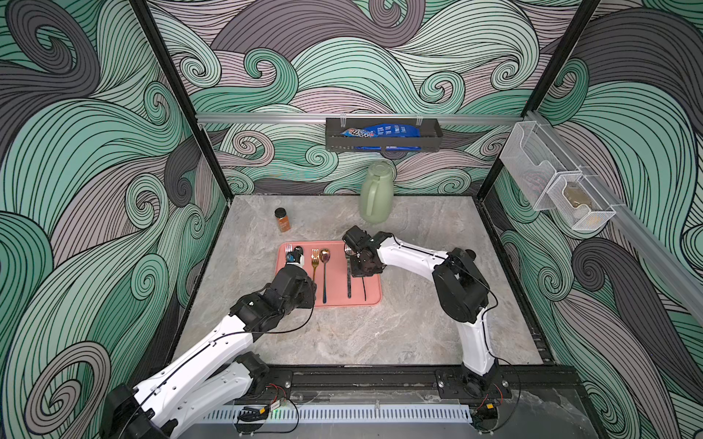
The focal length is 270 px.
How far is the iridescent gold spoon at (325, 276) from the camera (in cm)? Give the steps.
Edges: (325, 249), (325, 304)
Real size ~ 20.0 cm
Size in the image = 304 - 249 = 55 px
Distance = focal length * real size / size in the image = 270 * 20.0 / 55 = 98.2 cm
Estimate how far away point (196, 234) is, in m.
1.01
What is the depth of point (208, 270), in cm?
99.3
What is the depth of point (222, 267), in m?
1.00
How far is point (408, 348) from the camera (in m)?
0.82
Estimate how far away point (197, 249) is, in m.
1.02
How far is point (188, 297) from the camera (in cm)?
95.8
